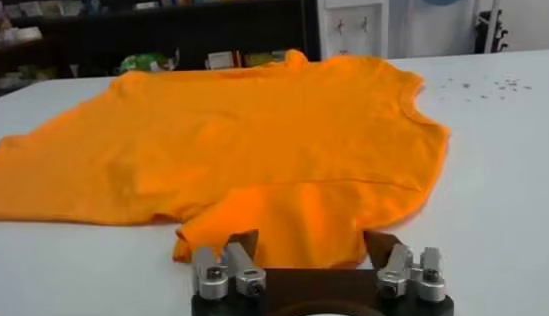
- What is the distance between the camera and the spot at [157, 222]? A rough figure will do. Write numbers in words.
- twenty-eight centimetres
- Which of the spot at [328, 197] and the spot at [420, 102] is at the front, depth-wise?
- the spot at [328, 197]
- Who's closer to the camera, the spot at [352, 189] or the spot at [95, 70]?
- the spot at [352, 189]
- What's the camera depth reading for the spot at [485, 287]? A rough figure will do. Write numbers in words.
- eighteen centimetres
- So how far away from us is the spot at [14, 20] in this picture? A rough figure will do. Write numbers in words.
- two hundred four centimetres
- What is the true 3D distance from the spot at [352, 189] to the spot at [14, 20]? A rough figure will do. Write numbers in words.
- two hundred fifty-two centimetres
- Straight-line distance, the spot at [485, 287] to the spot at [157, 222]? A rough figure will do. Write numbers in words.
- twenty-four centimetres
